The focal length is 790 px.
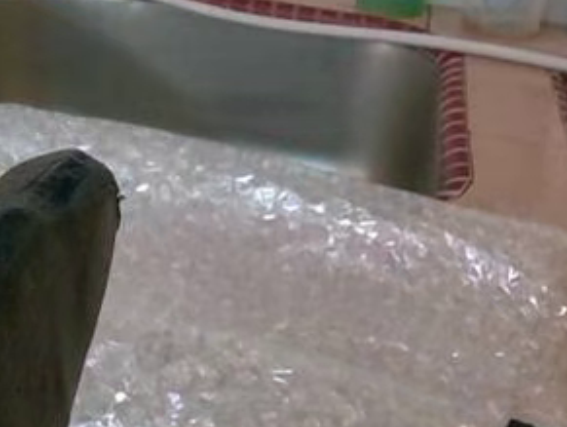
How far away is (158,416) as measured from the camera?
9.02 inches

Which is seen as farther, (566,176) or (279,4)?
(279,4)

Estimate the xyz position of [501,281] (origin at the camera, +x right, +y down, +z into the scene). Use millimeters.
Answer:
(82, 25, 291)

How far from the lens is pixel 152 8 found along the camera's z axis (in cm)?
66.6

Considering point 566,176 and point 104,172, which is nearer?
point 104,172

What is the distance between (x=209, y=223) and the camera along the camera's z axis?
300 mm

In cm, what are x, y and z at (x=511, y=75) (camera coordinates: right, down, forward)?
(16.8, -10.2, 56.2)

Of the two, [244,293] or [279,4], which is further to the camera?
[279,4]

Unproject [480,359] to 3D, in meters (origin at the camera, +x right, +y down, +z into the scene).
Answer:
(0.066, 0.048, 0.262)

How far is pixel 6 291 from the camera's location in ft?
0.234

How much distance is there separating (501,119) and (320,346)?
0.938ft

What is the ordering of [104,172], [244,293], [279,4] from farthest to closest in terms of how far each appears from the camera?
[279,4]
[244,293]
[104,172]

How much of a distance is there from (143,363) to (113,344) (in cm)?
1.2

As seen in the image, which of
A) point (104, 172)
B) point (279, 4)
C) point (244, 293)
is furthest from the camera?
point (279, 4)

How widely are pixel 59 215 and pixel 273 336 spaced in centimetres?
17.9

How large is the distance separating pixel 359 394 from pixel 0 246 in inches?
7.20

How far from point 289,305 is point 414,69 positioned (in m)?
0.379

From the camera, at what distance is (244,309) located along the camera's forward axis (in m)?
0.267

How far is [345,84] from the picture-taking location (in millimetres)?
652

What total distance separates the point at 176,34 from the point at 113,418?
0.493 meters

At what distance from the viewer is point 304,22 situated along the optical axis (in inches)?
25.27

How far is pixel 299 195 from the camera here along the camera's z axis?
318 millimetres

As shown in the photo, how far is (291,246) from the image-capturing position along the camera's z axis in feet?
0.966
